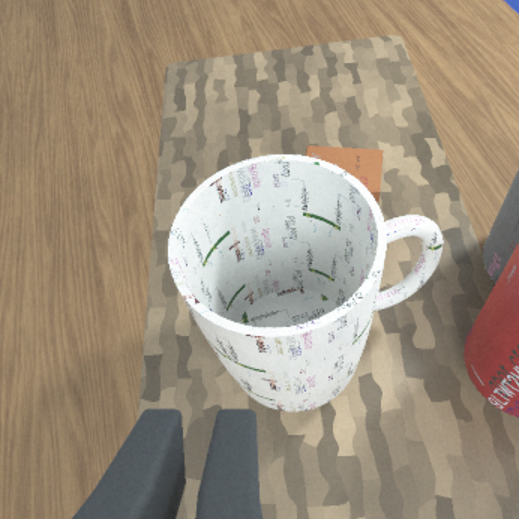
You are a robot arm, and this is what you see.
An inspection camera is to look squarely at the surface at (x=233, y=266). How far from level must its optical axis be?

3°

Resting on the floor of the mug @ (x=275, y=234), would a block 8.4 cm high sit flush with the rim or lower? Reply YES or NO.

YES

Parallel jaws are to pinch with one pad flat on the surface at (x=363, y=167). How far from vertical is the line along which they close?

0°

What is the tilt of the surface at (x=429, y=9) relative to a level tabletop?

0°

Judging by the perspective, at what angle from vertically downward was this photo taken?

33°

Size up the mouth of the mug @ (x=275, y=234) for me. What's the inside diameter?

8.6 cm

